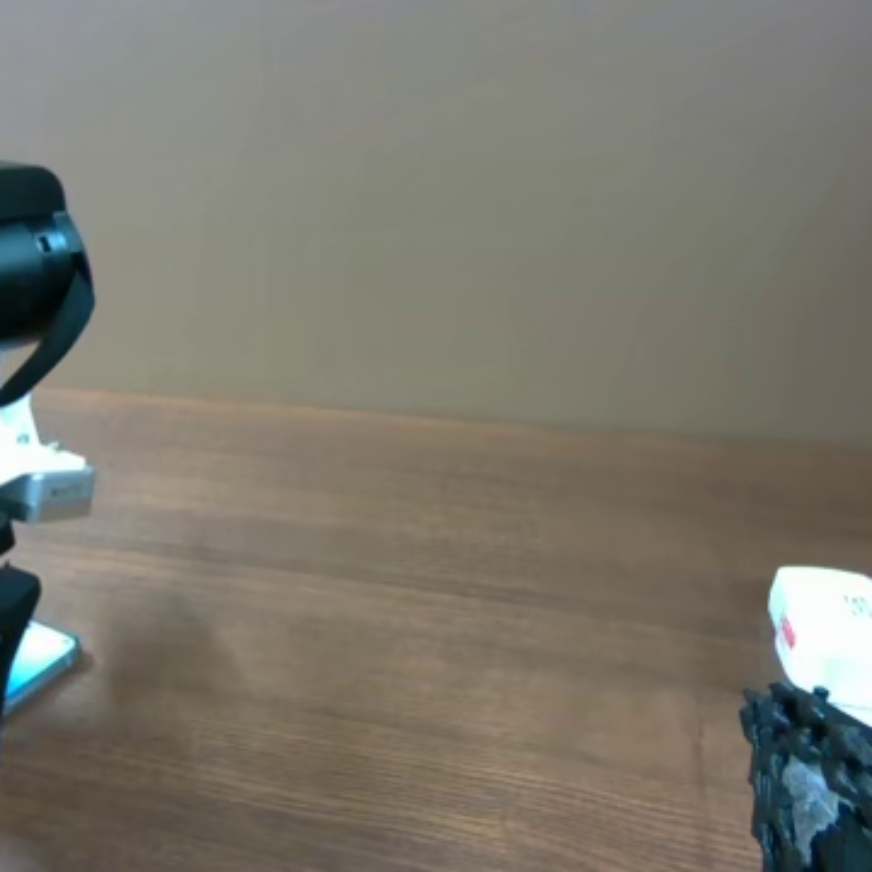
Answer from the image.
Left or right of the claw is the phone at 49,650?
The answer is left.

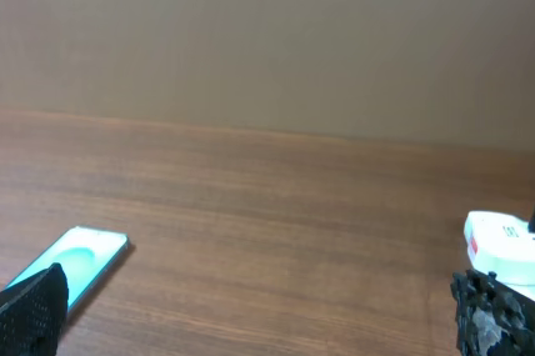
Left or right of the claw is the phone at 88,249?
The answer is left.

